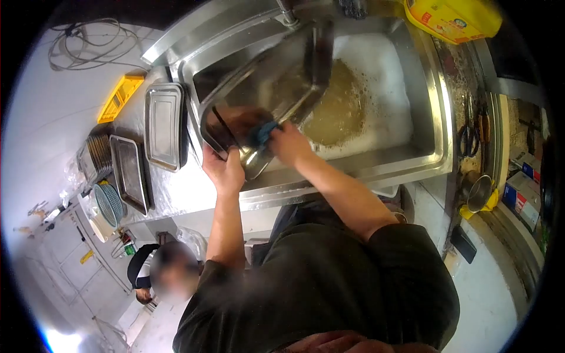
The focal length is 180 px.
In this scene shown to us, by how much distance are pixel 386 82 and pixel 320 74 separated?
0.24 metres

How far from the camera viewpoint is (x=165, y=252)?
1840 millimetres

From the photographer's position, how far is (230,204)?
338 millimetres

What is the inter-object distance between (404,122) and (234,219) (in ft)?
2.07

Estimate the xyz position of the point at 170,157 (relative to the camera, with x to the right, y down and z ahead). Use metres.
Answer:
(-0.380, -0.094, 0.567)

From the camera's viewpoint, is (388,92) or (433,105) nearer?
(433,105)

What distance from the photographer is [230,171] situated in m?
0.31

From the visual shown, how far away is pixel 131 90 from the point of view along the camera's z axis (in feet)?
1.63

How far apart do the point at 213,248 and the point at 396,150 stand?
0.67m

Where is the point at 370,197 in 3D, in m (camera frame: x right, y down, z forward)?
(0.187, 0.028, 0.326)

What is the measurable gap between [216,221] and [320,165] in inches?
9.75

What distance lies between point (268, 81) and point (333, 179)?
555 millimetres

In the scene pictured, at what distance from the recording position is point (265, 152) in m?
0.47

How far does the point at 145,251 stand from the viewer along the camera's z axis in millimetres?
1627

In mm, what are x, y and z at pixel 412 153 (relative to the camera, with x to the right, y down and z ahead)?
(528, -114, 551)

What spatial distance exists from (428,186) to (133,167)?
58.35 inches

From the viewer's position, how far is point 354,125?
55.7 centimetres

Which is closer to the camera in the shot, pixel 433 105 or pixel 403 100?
pixel 433 105

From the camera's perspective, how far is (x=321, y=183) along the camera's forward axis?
1.218 feet

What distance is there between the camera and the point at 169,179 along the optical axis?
2.089 feet
